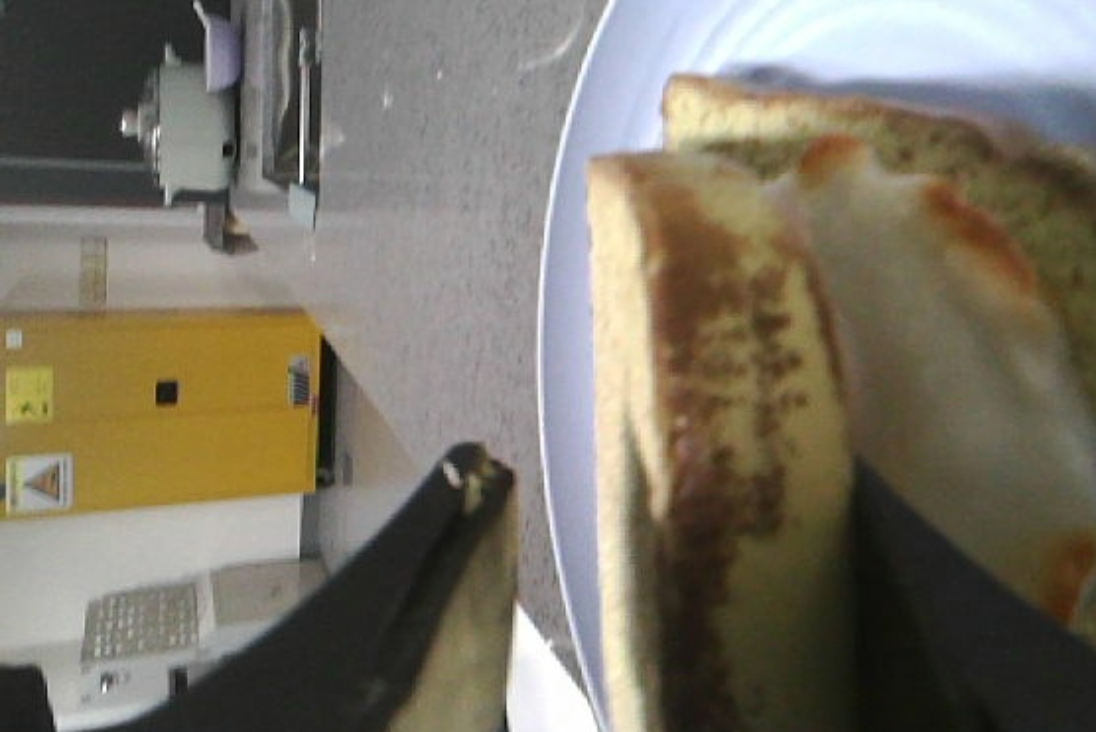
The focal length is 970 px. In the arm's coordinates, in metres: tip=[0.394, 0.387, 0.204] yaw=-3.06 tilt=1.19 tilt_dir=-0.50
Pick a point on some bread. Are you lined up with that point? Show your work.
Bread: at (720, 411)
Going straight down, the gripper lands at: (649, 512)
Offset right in the picture ~ 0.028 m
Offset up in the picture ~ 0.012 m
Picture right, in the arm's axes = (cos(yaw), sin(yaw)) = (cos(-3.06), sin(-3.06)) = (-0.997, -0.082)
Picture up, in the arm's axes = (-sin(yaw), cos(yaw)) = (0.082, -0.997)
Move = offset right * picture right + offset up * picture up = 0.028 * (-0.997, -0.082) + 0.012 * (0.082, -0.997) = (-0.027, -0.014) m
Target = tip + move = (0.394, 0.387) + (-0.027, -0.014) = (0.367, 0.373) m
Distance to move = sqrt((-0.027)**2 + (-0.014)**2) = 0.030 m
Lined up (within 0.02 m)? 0.030 >= 0.02, so no
